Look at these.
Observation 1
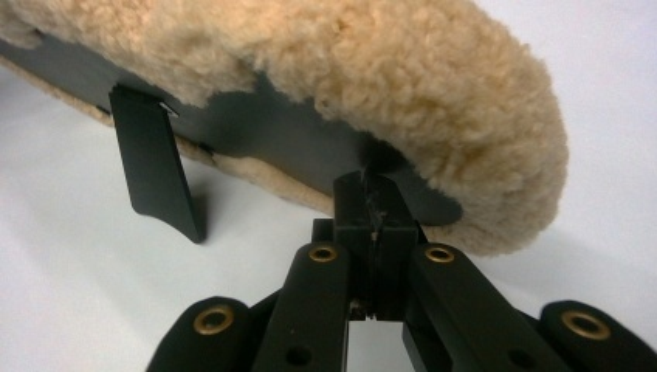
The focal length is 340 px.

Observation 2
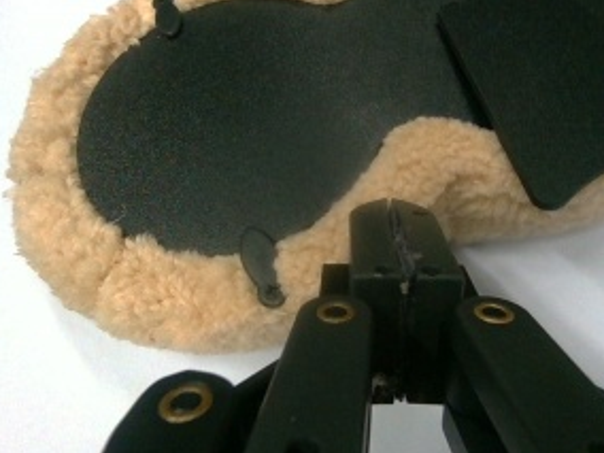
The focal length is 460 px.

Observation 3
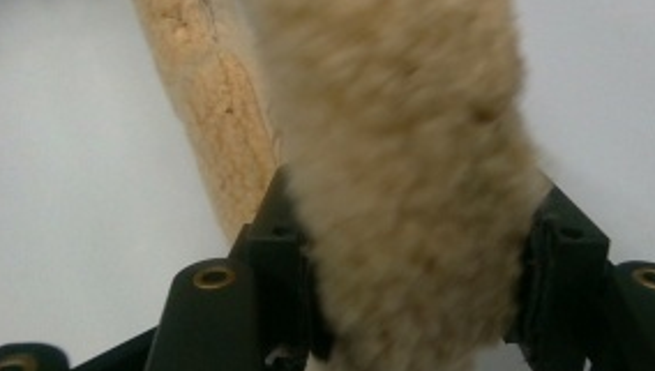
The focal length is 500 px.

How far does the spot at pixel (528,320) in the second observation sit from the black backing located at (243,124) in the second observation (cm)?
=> Looks like 11.6cm.
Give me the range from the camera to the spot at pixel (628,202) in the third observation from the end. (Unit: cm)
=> 16.2cm.
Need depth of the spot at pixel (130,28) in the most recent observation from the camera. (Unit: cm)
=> 23.6cm from the camera.
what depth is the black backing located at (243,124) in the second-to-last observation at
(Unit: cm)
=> About 15.8cm.
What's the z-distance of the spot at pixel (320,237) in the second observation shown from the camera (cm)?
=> It's roughly 12.3cm from the lens.
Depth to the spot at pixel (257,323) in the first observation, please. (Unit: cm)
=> I'd estimate 6.3cm.
